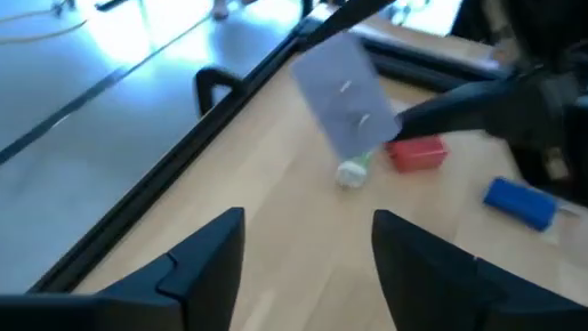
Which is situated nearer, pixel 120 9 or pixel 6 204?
pixel 6 204

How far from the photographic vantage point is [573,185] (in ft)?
0.55

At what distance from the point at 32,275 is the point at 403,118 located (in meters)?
1.38

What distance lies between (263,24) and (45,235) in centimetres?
173.2

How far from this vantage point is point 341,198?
402 mm

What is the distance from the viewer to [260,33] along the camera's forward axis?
2268 mm

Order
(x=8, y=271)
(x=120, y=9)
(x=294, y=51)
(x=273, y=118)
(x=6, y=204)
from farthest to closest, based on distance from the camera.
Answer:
1. (x=120, y=9)
2. (x=6, y=204)
3. (x=8, y=271)
4. (x=294, y=51)
5. (x=273, y=118)

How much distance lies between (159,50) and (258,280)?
2040 millimetres

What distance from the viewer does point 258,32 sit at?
2277 millimetres

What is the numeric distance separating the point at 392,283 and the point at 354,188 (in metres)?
0.32

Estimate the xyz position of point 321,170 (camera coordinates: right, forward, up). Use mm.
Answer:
(31, 427, -6)

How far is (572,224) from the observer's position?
39.9 cm

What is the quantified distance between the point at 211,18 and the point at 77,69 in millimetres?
889

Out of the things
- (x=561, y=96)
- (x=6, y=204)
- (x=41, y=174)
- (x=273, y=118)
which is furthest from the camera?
(x=41, y=174)

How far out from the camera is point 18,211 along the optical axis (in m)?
1.29

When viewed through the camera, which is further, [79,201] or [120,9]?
[120,9]

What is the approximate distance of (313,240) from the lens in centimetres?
36.5

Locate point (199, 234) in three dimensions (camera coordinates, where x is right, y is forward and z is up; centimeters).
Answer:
(-2.2, 8.4, -1.6)

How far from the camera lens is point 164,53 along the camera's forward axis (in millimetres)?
2059

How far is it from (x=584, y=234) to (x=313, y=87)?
0.39 metres

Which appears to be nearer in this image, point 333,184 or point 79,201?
point 333,184

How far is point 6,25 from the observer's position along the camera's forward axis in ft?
7.05

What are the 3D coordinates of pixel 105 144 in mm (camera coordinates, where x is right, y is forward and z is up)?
(-818, 1551, 92)
